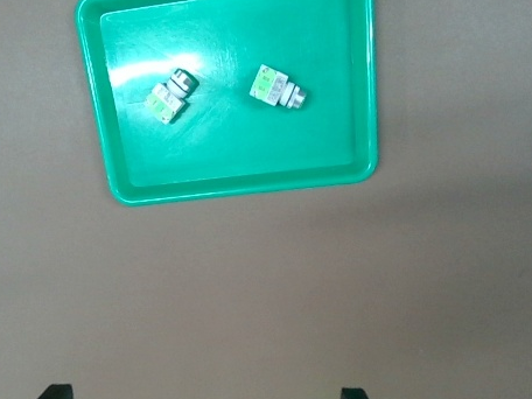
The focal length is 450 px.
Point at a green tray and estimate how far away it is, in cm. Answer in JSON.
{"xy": [232, 134], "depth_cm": 57.3}
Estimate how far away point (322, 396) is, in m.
0.69
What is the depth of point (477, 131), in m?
0.56
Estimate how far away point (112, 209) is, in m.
0.61
